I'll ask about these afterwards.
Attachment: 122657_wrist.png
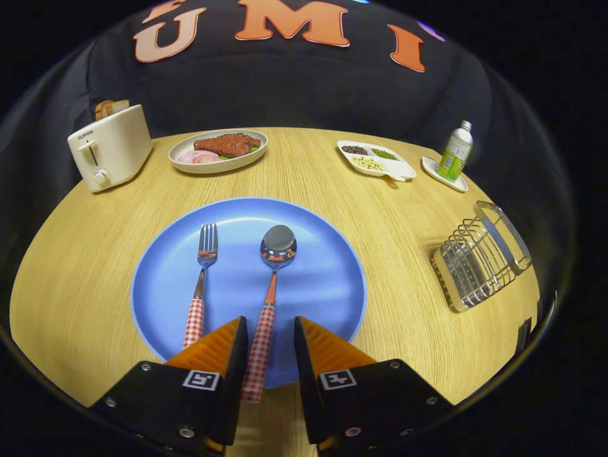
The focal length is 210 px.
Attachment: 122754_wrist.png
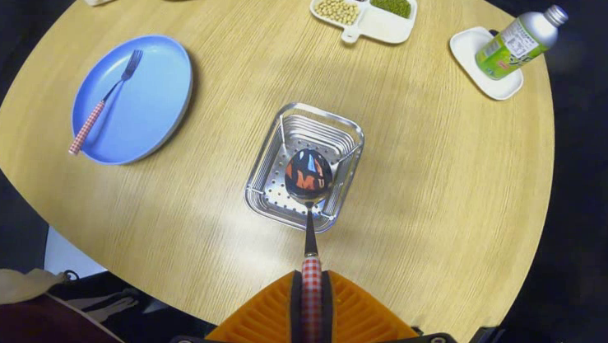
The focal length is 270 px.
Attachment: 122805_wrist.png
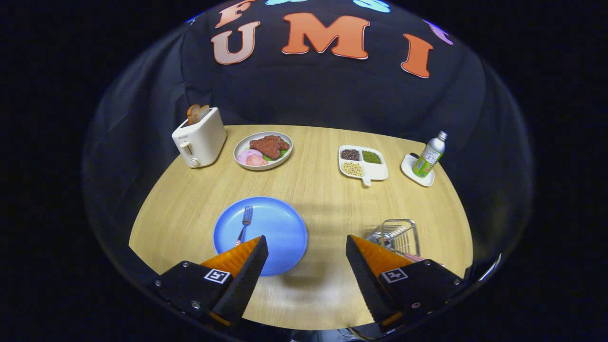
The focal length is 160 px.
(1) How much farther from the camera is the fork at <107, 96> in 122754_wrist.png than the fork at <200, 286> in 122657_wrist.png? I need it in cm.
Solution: 13.0 centimeters
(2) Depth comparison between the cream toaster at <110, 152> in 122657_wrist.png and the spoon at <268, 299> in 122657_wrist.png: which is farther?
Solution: the cream toaster
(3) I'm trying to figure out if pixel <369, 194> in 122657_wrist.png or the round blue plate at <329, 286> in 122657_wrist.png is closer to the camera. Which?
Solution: the round blue plate at <329, 286> in 122657_wrist.png
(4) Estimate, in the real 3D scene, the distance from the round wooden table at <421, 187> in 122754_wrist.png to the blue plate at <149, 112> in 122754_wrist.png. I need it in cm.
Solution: 35.6 centimeters
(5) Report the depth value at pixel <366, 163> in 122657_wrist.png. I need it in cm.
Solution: 37.4 centimeters
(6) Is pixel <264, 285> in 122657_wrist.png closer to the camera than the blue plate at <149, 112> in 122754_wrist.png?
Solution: yes
